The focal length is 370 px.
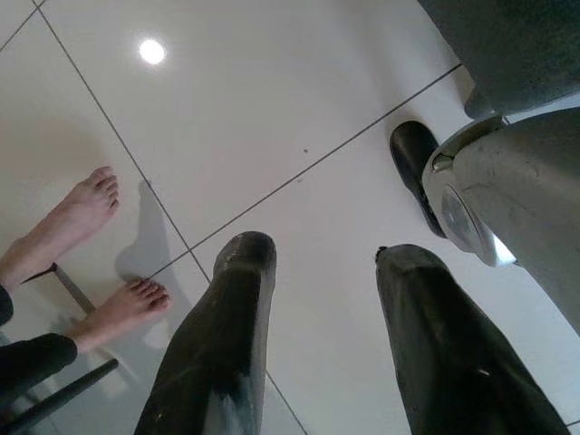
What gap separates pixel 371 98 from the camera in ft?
1.967

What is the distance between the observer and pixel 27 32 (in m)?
0.794

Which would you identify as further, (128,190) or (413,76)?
(128,190)

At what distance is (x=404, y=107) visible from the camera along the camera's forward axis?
1.927 ft

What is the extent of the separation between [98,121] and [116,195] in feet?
0.735

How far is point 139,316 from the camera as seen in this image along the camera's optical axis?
0.716 meters

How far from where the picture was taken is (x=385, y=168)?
60.9cm

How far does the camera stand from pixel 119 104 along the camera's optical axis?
74.7 centimetres

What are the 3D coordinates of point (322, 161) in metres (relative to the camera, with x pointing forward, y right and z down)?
(0.636, 0.049, -0.093)

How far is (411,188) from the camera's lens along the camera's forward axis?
57.6cm

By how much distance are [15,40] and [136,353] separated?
29.11 inches

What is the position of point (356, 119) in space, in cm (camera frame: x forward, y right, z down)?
(61.1, 10.5, -16.0)

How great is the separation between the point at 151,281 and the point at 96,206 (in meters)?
0.190

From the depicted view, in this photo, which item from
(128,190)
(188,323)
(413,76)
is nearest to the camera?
(188,323)

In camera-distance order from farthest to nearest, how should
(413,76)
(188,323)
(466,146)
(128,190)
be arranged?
1. (128,190)
2. (413,76)
3. (466,146)
4. (188,323)

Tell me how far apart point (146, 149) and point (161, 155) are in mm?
36

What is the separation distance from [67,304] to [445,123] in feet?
2.778

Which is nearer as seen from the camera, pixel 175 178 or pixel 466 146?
pixel 466 146

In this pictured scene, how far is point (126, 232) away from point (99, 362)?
0.299 m

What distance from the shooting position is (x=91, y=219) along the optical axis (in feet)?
2.130

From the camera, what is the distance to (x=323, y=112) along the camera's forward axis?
625 millimetres

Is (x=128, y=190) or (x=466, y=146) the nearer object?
(x=466, y=146)

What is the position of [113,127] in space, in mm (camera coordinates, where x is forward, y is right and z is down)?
(758, -372, -183)
